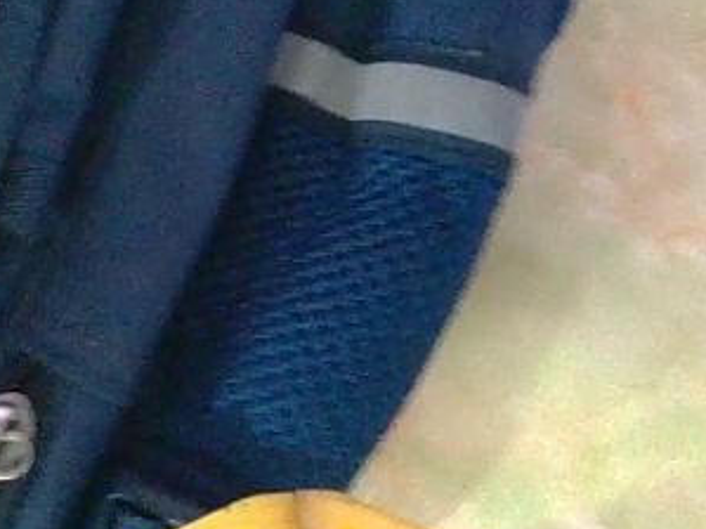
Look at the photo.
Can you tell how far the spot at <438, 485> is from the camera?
21.0 centimeters
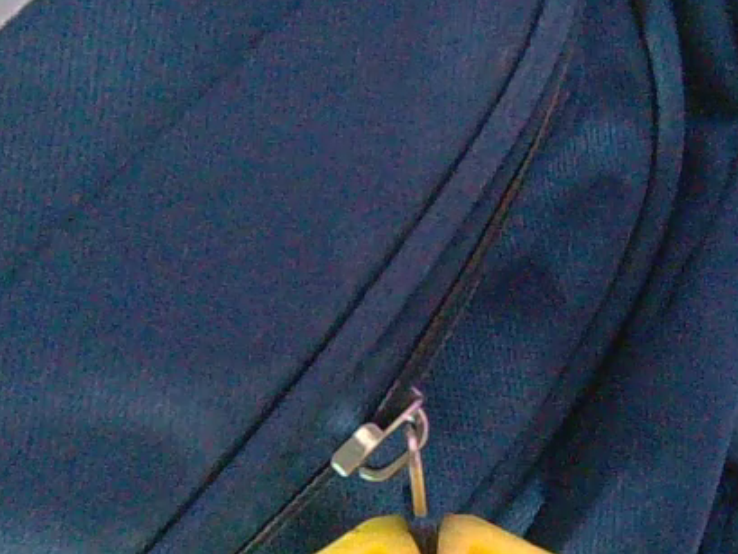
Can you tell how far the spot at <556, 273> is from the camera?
13.3 centimeters
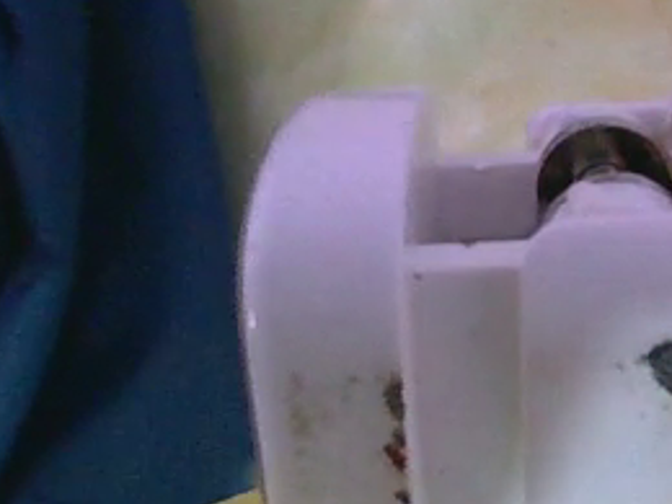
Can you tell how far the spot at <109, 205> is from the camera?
22.0 centimeters
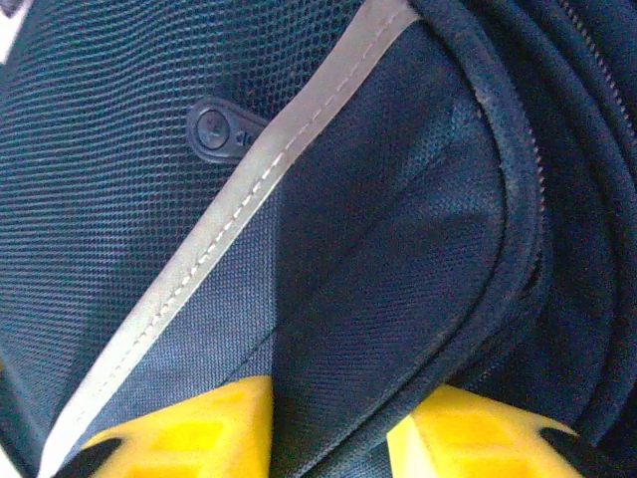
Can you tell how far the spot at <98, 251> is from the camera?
11.0 centimeters
